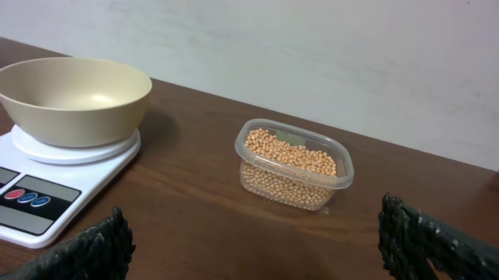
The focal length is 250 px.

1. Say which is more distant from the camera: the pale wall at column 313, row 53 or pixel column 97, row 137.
I think the pale wall at column 313, row 53.
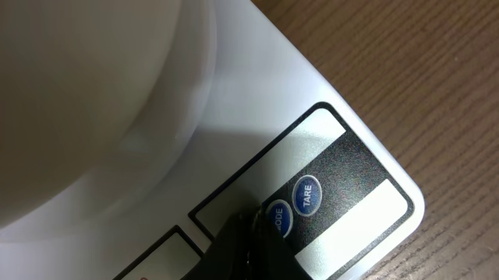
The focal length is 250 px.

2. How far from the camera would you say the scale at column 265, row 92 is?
The camera is 0.095 meters from the scale at column 265, row 92.
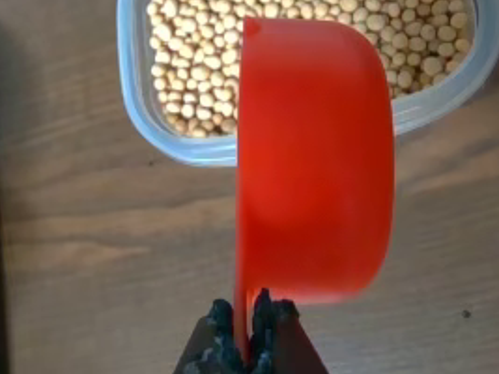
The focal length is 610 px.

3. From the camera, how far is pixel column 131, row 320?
Roughly 0.331 meters from the viewpoint.
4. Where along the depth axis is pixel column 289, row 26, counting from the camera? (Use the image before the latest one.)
About 0.119 meters from the camera.
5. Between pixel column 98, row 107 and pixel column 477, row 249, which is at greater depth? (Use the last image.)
pixel column 98, row 107
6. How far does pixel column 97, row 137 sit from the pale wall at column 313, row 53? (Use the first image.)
It comes to 0.438 meters.
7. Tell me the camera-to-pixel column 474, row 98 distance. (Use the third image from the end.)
It's 0.531 meters away.
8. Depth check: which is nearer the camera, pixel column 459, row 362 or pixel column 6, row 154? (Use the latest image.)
Closer: pixel column 459, row 362
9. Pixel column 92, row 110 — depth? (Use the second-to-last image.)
0.095 meters or so.
